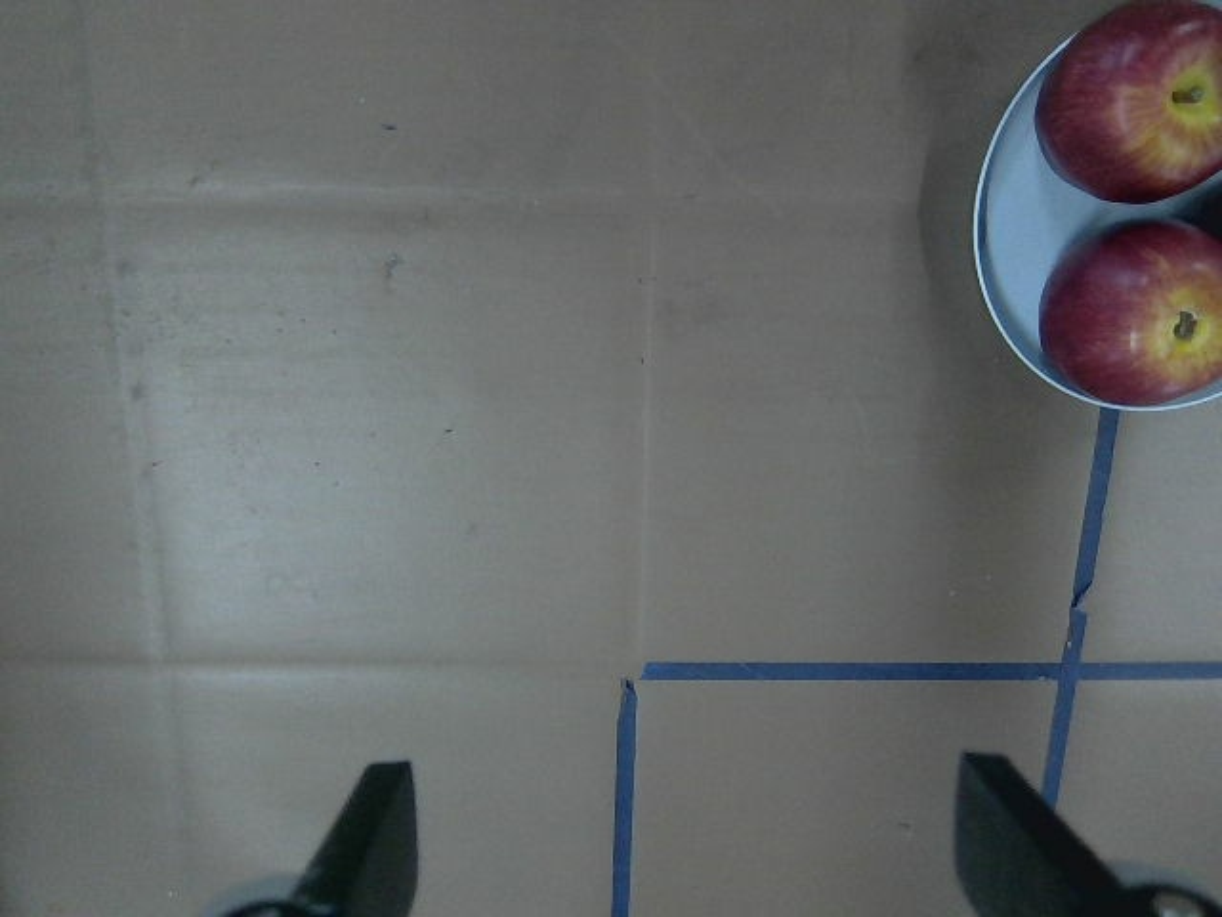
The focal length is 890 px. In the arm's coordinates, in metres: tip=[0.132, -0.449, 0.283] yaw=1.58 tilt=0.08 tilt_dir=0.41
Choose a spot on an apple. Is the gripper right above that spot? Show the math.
Apple: at (1131, 306)
Going straight down, the gripper lands at: (625, 476)
Offset right in the image: about 0.207 m
Offset up in the image: about 0.080 m
Image right, in the arm's axes = (cos(yaw), sin(yaw)) = (cos(1.58), sin(1.58)) = (-0.009, 1.000)
Image up, in the arm's axes = (-sin(yaw), cos(yaw)) = (-1.000, -0.009)
Move = offset right * image right + offset up * image up = 0.207 * (-0.009, 1.000) + 0.080 * (-1.000, -0.009) = (-0.082, 0.206) m
New position = tip + move = (0.132, -0.449) + (-0.082, 0.206) = (0.050, -0.243) m
Distance to move = sqrt((-0.082)^2 + 0.206^2) = 0.222 m
Lined up (within 0.02 m)? 0.222 >= 0.02, so no
